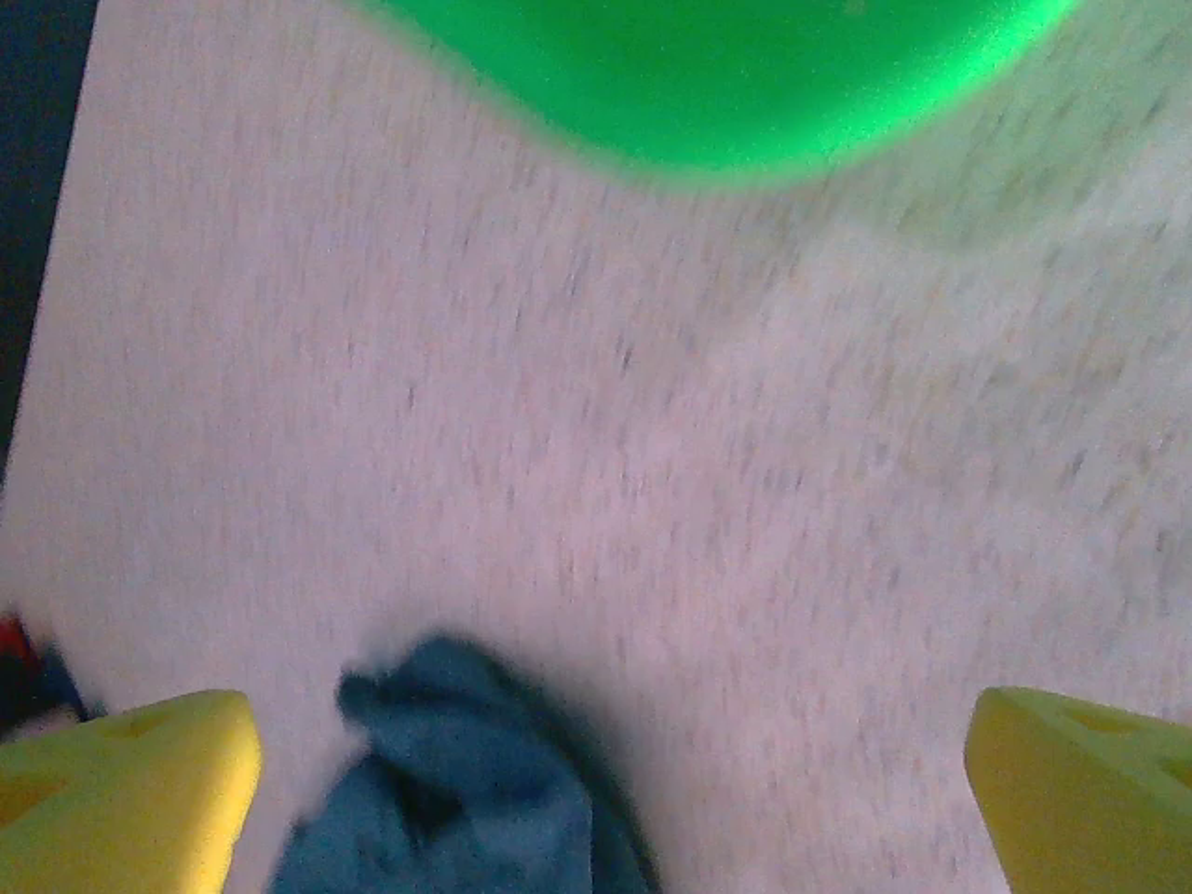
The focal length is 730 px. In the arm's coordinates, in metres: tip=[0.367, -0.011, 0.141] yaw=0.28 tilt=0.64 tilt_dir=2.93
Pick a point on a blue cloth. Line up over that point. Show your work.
Blue cloth: at (477, 792)
Spot straight below the gripper: (869, 509)
Gap right in the picture ≈ -0.123 m
Gap up in the picture ≈ -0.113 m
Picture right, in the arm's axes = (cos(yaw), sin(yaw)) = (cos(0.28), sin(0.28)) = (0.961, 0.276)
Picture up, in the arm's axes = (-sin(yaw), cos(yaw)) = (-0.276, 0.961)
Move = gap right × picture right + gap up × picture up = -0.123 × (0.961, 0.276) + (-0.113) × (-0.276, 0.961) = (-0.087, -0.143) m
Goal = tip + move = (0.367, -0.011) + (-0.087, -0.143) = (0.280, -0.154) m
Length of the move = √((-0.087)² + (-0.143)²) = 0.167 m
Already lined up (within 0.02 m)? 0.167 ≥ 0.02, so no
